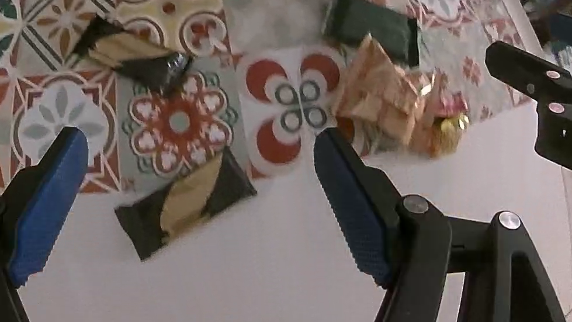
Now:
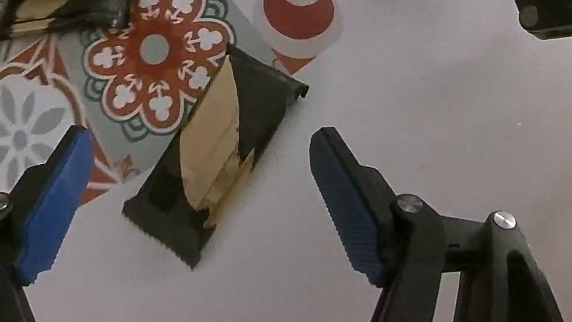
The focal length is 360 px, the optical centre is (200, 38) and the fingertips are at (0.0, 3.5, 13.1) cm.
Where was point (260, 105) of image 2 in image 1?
[226, 190]
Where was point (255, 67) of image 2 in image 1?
[233, 166]
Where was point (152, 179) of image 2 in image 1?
[144, 200]
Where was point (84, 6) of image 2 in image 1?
[146, 68]
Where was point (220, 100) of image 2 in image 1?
[206, 176]
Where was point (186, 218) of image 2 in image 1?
[154, 231]
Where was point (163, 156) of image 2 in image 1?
[157, 191]
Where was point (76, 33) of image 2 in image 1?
[131, 80]
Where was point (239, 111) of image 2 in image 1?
[213, 187]
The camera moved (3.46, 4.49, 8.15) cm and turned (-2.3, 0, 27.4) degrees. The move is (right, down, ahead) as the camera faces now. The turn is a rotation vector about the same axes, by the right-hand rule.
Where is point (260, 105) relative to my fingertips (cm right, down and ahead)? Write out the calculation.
In image 1: (226, 190)
Lens distortion: too large to triangulate
Depth by eye ≈ 14.2 cm
Right of the camera = (x - centre x) × depth / focal length = (260 - 200) × 14.2 / 360 = 2.4 cm
Down from the camera = (y - centre y) × depth / focal length = (105 - 38) × 14.2 / 360 = 2.6 cm
From the fingertips = (right, down, depth) - fingertips = (2.4, 2.6, 14.2) - (0.0, 3.5, 13.1) = (2.4, -0.9, 1.1) cm
Between the fingers? maybe
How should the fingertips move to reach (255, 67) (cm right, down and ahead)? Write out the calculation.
In image 1: (233, 166)
Lens distortion: too large to triangulate
Depth by eye ≈ 14.9 cm
Right of the camera = (x - centre x) × depth / focal length = (255 - 200) × 14.9 / 360 = 2.3 cm
Down from the camera = (y - centre y) × depth / focal length = (67 - 38) × 14.9 / 360 = 1.2 cm
From the fingertips = (right, down, depth) - fingertips = (2.3, 1.2, 14.9) - (0.0, 3.5, 13.1) = (2.3, -2.3, 1.8) cm
Between the fingers? no
